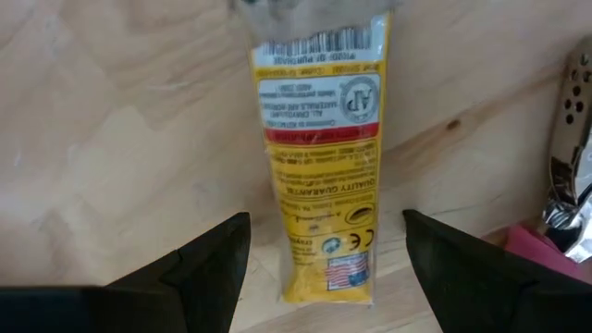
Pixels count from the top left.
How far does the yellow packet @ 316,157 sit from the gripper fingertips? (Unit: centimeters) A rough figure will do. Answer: 3 cm
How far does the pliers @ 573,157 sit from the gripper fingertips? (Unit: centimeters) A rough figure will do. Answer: 8 cm
